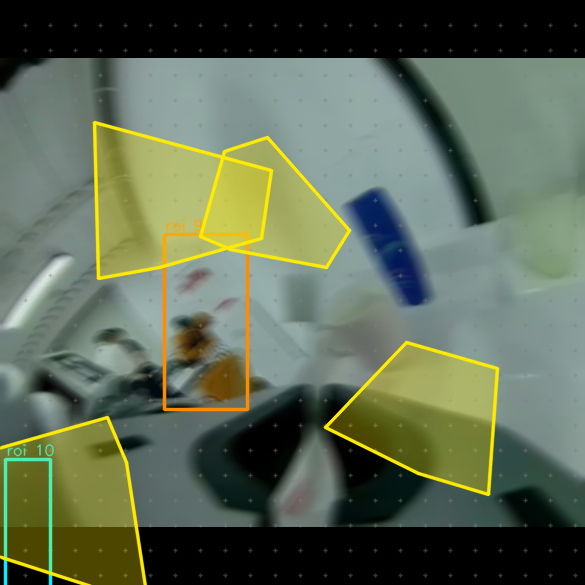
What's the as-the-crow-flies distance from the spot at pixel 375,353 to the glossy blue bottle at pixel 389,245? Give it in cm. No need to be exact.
13
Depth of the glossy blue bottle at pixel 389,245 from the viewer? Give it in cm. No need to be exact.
21
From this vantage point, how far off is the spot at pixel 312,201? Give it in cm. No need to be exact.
37
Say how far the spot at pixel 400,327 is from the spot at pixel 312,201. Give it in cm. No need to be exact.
31
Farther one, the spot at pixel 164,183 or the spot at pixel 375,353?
spot at pixel 164,183
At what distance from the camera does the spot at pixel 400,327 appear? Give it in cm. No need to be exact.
18
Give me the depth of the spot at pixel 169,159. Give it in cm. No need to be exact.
65
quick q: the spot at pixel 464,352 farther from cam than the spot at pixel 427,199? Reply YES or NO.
NO.
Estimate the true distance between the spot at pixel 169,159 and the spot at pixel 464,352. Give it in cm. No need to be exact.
111
